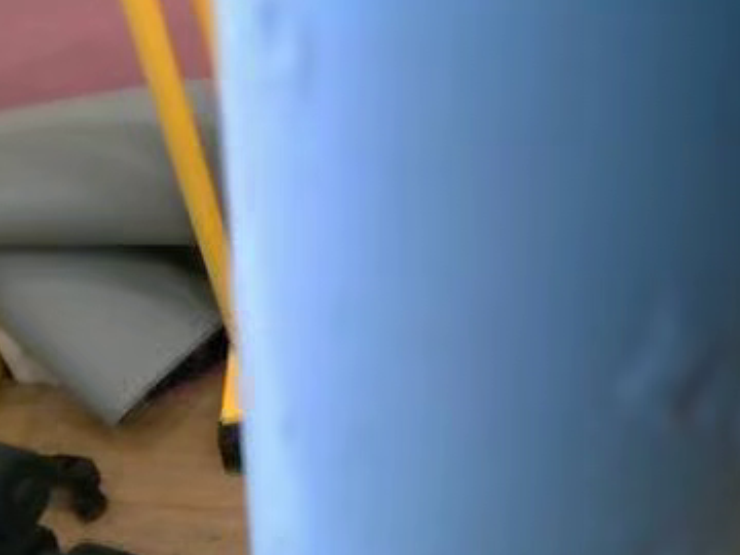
What is the distance between the camera and the spot at pixel (473, 77)?
[A] 8 centimeters
[B] 5 centimeters
B
how far between the spot at pixel (179, 83) and the spot at pixel (568, 243)
[A] 88 centimeters
[B] 193 centimeters
A
Let me know the depth of the spot at pixel (23, 292).
[A] 176 centimeters
[B] 528 centimeters
[C] 305 centimeters
[D] 102 centimeters
D
how far away is the spot at pixel (107, 477) from the camera in this shot
[A] 103 centimeters
[B] 52 centimeters
A
